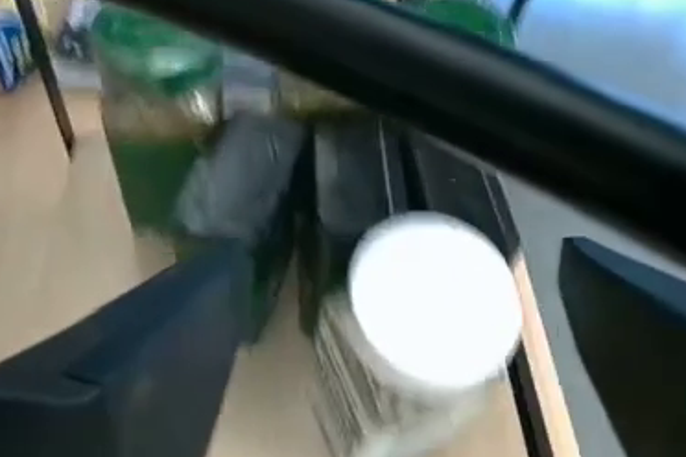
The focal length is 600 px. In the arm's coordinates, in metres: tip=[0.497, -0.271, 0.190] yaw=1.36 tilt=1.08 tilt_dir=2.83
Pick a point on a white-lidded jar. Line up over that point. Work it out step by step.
White-lidded jar: pixel (421, 321)
Spot straight below the gripper: (357, 366)
Offset right in the image ≈ 0.015 m
Offset up in the image ≈ 0.009 m
Image right, in the arm's axes = (cos(yaw), sin(yaw)) = (cos(1.36), sin(1.36)) = (0.209, 0.978)
Image up, in the arm's axes = (-sin(yaw), cos(yaw)) = (-0.978, 0.209)
Move = offset right × image right + offset up × image up = 0.015 × (0.209, 0.978) + 0.009 × (-0.978, 0.209) = (-0.006, 0.017) m
New position = tip + move = (0.497, -0.271) + (-0.006, 0.017) = (0.491, -0.254) m
Length of the move = √((-0.006)² + 0.017²) = 0.018 m
Lined up before moving (within 0.02 m)? 0.018 < 0.02, so yes
